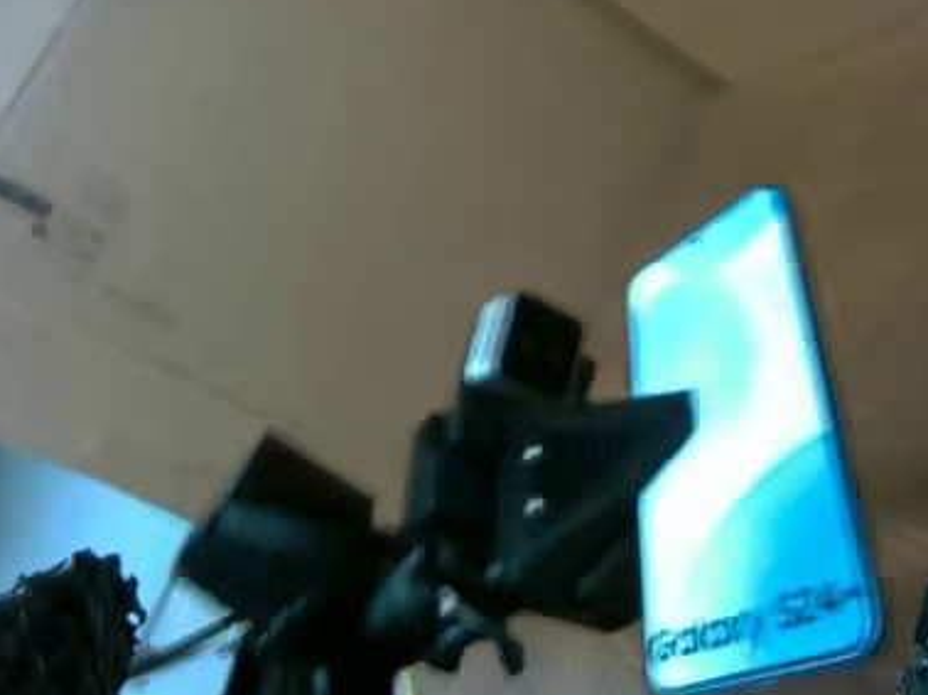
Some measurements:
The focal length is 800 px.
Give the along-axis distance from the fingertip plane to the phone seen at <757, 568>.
9.5 cm
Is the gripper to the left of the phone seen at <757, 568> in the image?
yes
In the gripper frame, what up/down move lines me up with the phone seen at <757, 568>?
down 8.2 cm
